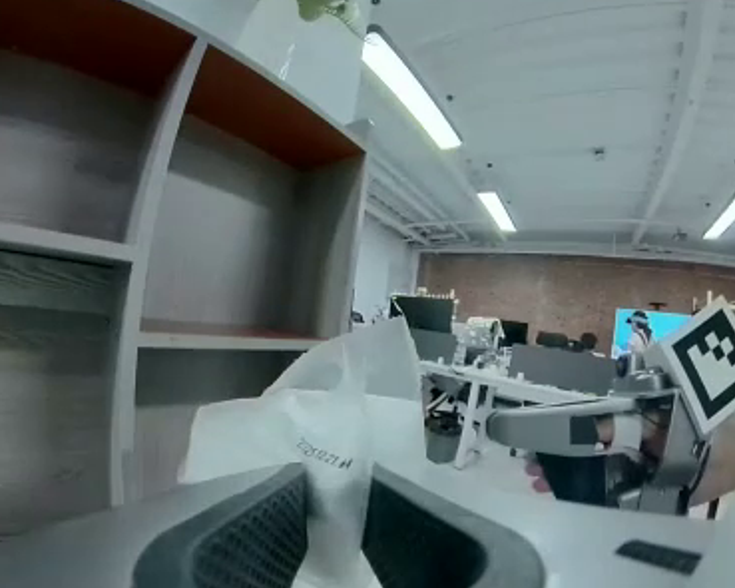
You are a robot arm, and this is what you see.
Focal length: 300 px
**Question:** is point x=377, y=198 nearer to camera compared to point x=337, y=96
**Answer:** No.

**Question:** camera to point x=76, y=254 distance pls
Give it in centimetres. Just the number.
**Answer:** 16.1

**Question:** So which is further, point x=602, y=313 or point x=158, y=104?
**Answer:** point x=602, y=313

**Question:** Can you tell how far point x=184, y=375 is from the camera? Give it in centimetres. Just the number.
**Answer:** 33.4

